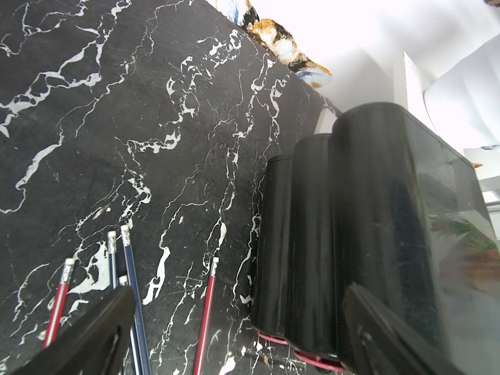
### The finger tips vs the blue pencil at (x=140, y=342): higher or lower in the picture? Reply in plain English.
In the picture, the finger tips appear higher than the blue pencil at (x=140, y=342).

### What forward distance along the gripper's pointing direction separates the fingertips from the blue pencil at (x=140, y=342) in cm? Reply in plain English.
The along-axis distance from the fingertips to the blue pencil at (x=140, y=342) works out to 5.2 centimeters.

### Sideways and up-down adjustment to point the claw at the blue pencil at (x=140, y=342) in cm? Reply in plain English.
The planar move that aligns the end effector with the blue pencil at (x=140, y=342) is 9.1 centimeters to the left and 13.2 centimeters down.

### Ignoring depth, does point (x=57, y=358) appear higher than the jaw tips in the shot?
No.

